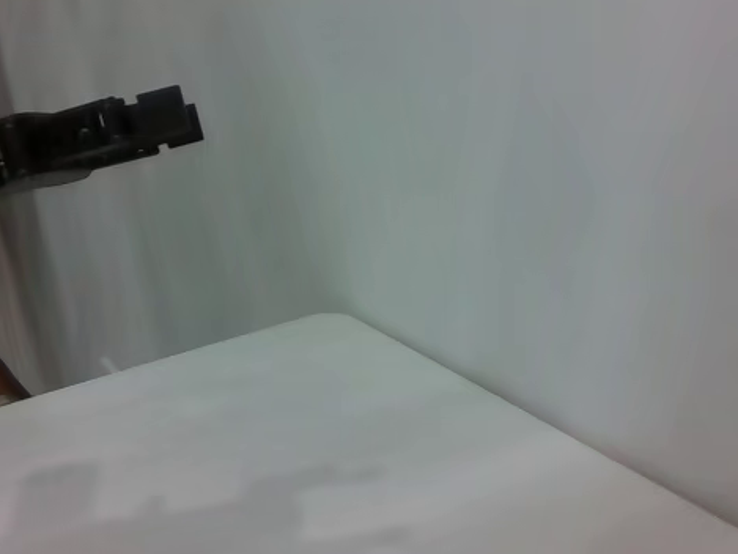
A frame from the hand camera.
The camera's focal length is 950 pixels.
Which is the more distant of point <315, 180> and point <241, 200>? -> point <241, 200>
What's the z-distance of point <664, 158> from the camera (inches)? -> about 20.4 inches
What depth does the camera see point <161, 79> at (inches)? -> about 41.1 inches
Need to know if point <523, 476> is further from the camera than point <195, 175>. Answer yes or no. -> no
